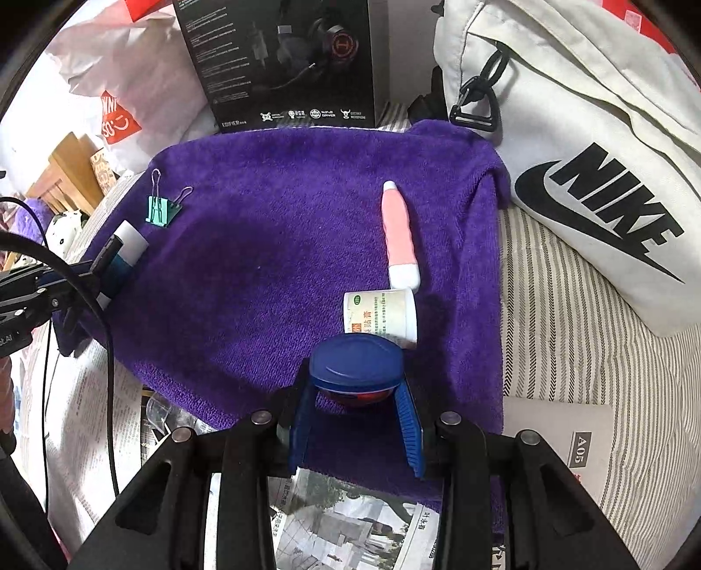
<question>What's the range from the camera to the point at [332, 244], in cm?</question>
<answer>~16.8 centimeters</answer>
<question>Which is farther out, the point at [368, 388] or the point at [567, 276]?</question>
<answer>The point at [567, 276]</answer>
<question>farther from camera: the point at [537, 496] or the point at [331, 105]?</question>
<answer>The point at [331, 105]</answer>
